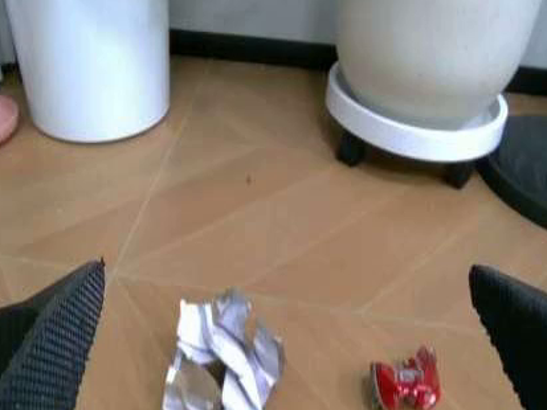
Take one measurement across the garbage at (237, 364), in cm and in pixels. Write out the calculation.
Actual span: about 13.6 cm
Edge pixels: (174, 353), (281, 373)
Span in pixels = sqrt((281 - 174)^2 + (373 - 353)^2) = 109 px
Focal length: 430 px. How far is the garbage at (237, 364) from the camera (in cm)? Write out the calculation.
Depth = focal length * actual span / span in pixels = 430 * 13.6 / 109 = 53.7 cm
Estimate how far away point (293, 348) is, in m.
0.614
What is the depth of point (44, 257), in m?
0.722
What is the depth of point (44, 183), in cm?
86.2
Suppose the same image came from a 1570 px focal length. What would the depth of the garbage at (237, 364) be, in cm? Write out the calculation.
Depth = focal length * actual span / span in pixels = 1570 * 13.6 / 109 = 195.9 cm
